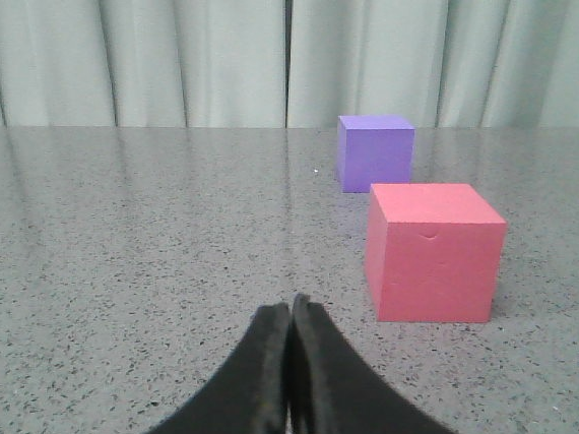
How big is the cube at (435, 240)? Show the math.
Real size ~ 8.0 cm
Edge pixels: (435, 184), (435, 321)
Size in the image = 321 - 184 = 137 px
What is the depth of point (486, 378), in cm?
23.1
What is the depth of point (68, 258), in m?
0.34
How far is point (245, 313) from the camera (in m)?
0.28
